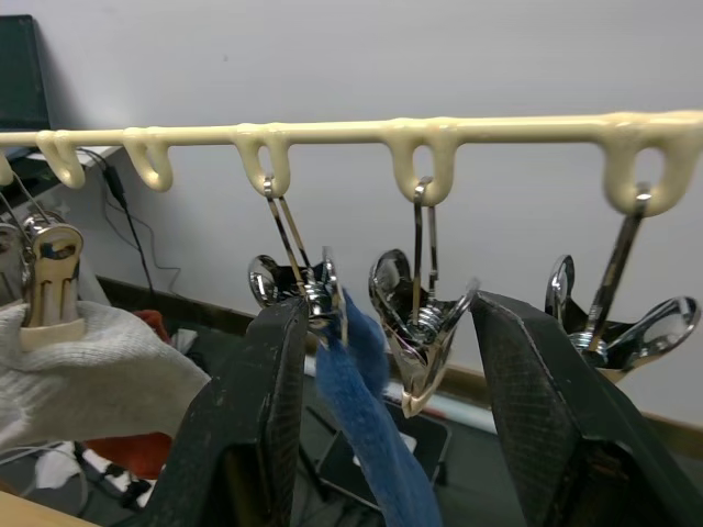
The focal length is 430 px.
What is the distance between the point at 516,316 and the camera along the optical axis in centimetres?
8.2

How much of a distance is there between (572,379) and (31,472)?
1286 millimetres

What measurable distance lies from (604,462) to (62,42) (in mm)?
1186

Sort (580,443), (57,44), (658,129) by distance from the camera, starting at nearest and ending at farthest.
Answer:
(580,443)
(658,129)
(57,44)

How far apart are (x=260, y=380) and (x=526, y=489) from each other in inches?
1.93

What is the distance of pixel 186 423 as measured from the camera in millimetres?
64

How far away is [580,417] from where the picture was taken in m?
0.061

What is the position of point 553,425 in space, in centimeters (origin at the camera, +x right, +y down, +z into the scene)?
(3.0, 2.5, 6.5)

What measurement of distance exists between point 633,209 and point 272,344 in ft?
0.289

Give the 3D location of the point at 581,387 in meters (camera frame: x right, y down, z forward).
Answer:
(0.035, 0.020, 0.065)

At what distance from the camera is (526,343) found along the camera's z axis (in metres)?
0.075

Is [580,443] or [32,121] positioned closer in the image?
[580,443]

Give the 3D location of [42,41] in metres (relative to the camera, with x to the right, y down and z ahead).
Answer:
(-0.680, -0.472, 0.928)

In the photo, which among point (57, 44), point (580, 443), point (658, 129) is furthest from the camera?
point (57, 44)

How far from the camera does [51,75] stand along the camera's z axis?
966 mm

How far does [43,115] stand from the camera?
3.081 feet

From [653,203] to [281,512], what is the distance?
0.100 metres

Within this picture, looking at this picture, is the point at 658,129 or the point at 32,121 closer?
the point at 658,129

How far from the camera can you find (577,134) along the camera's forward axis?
9.7 cm

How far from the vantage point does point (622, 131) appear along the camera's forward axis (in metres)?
0.089

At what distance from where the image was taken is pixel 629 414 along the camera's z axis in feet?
0.204
